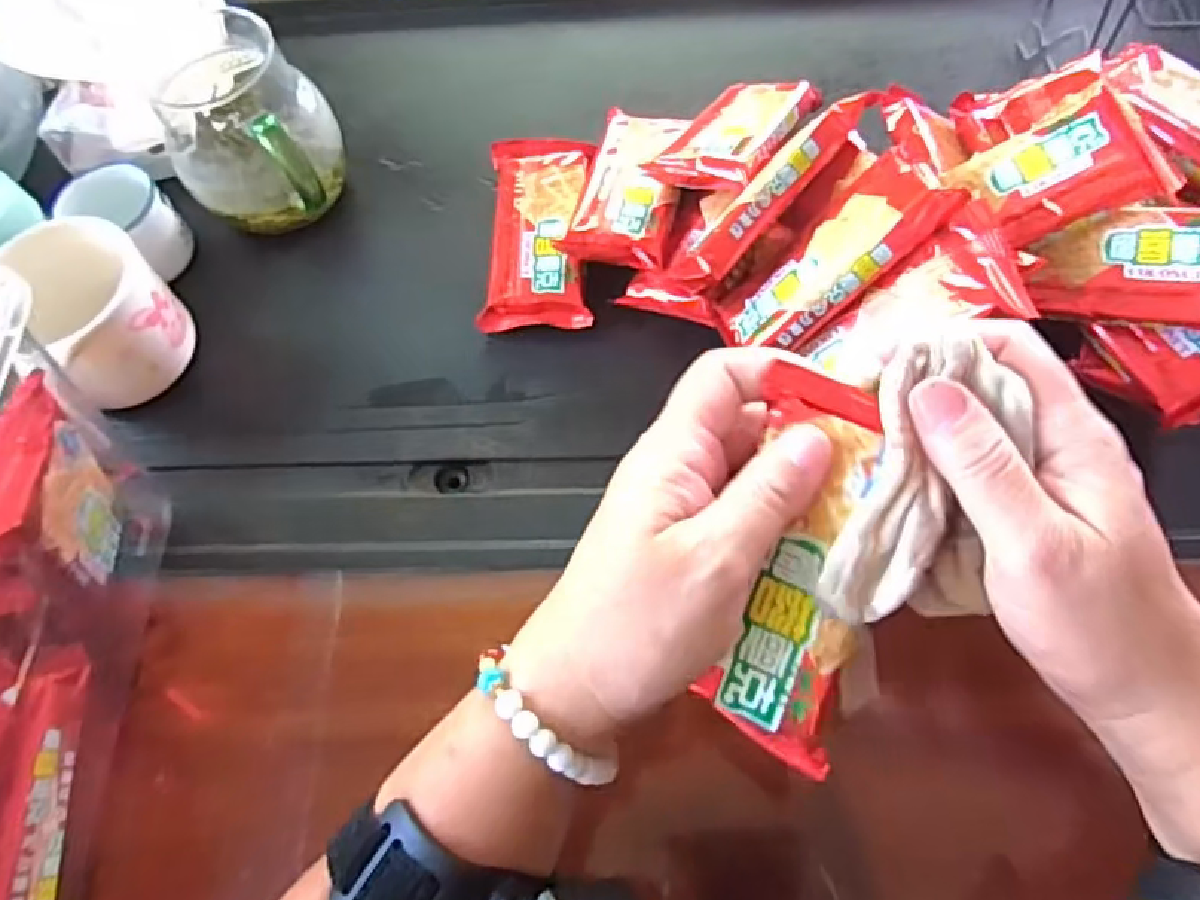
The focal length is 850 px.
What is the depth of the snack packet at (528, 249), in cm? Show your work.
Edges: (536, 139), (534, 328)
Actual span ≈ 10.3 cm
Span in the image = √((536 - 534)² + (328 - 139)²) = 189 px
Depth = focal length × actual span / span in the image = 850 × 10.3 / 189 = 46.3 cm
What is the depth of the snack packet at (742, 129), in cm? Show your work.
Edges: (681, 189), (801, 81)
Actual span ≈ 8.6 cm
Span in the image = √((801 - 681)² + (189 - 81)²) = 161 px
Depth = focal length × actual span / span in the image = 850 × 8.6 / 161 = 45.4 cm
